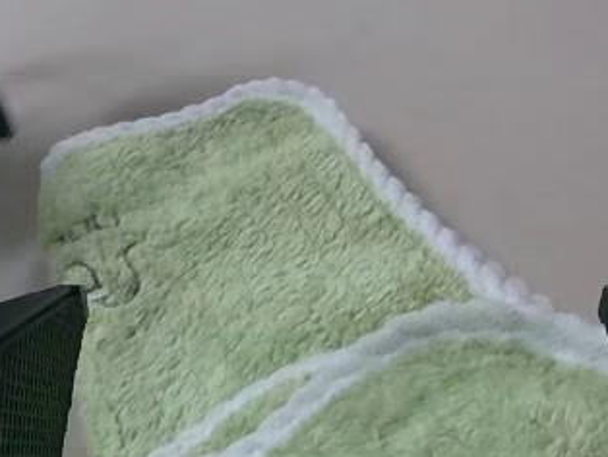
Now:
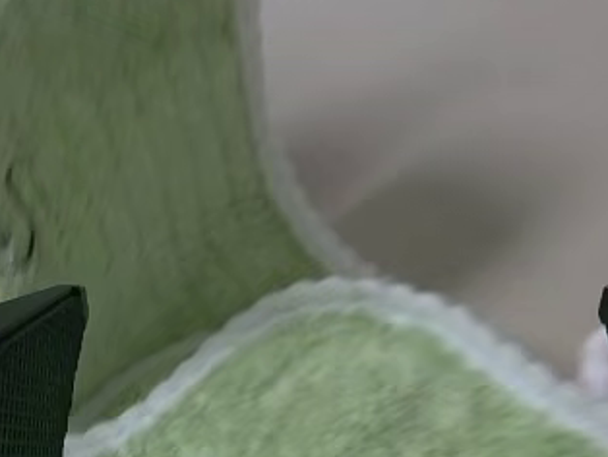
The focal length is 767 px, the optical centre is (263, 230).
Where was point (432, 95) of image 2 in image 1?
[605, 89]
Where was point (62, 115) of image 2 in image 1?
moved
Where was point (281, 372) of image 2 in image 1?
[418, 410]
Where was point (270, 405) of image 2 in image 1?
[403, 450]
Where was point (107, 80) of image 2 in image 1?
moved
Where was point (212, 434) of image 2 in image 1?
out of view
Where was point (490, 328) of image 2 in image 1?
out of view
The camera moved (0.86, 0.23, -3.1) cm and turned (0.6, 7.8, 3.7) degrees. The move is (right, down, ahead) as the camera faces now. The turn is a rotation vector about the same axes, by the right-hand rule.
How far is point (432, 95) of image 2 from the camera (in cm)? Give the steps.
Same point in image 1: (605, 89)
Lens distortion: small
Corrected for the turn = (605, 89) rotated by (-0.6, -7.8, -3.7) degrees = (477, 86)
Parallax in x = 477 - 432 = 45 px
Pixels from centre = 477 - 263 = 214 px
Depth = (focal length × move right - pixels from centre × move ahead) / parallax = (767 × 0.86 - 214 × (-3.1)) / 45 = (659.62 - (-663.4)) / 45 = 1323.02 / 45 = 29.4 cm
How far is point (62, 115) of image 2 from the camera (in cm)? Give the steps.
Same point in image 1: it moved, so can't triangulate
Depth ≈ 19.0 cm
